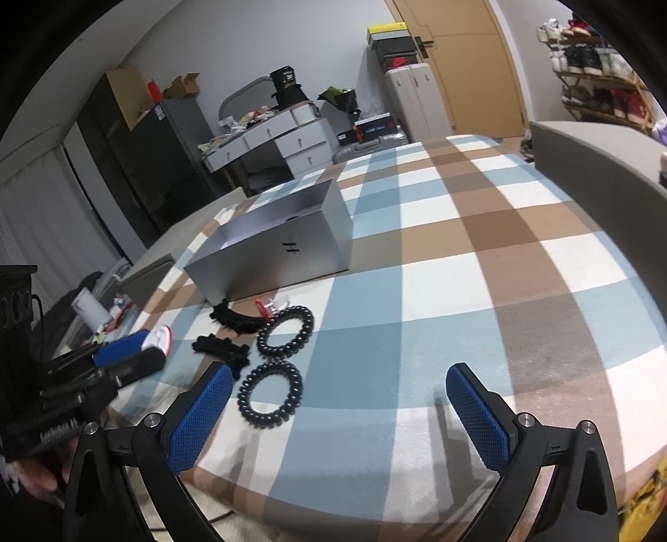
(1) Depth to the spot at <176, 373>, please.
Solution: Maybe 22.2cm.
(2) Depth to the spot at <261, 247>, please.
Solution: Maybe 23.0cm.
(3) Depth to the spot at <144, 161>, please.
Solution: Maybe 159.2cm.
